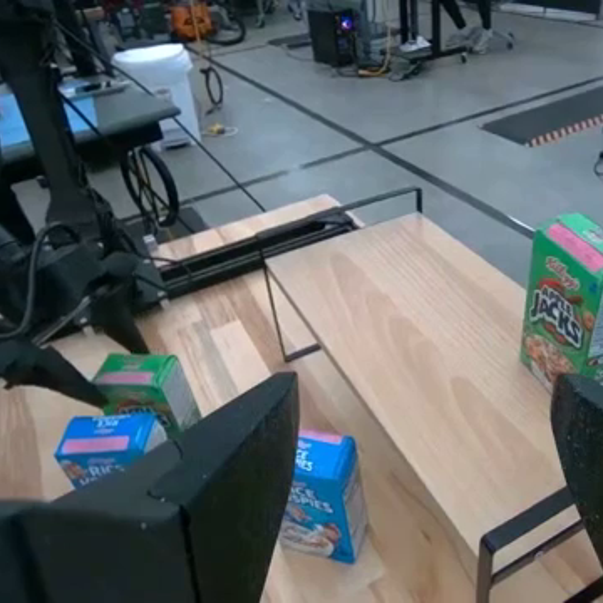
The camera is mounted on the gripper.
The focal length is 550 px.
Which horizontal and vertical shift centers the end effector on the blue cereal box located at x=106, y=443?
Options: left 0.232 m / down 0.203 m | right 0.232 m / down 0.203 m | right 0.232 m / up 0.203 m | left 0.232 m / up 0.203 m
left 0.232 m / down 0.203 m
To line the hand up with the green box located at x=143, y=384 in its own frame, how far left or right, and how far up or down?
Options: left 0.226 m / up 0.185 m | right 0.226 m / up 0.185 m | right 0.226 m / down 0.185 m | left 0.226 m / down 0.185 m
left 0.226 m / down 0.185 m
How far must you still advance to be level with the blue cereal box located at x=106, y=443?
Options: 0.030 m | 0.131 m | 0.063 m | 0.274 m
0.274 m
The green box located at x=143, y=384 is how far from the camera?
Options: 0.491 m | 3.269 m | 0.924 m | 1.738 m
0.491 m
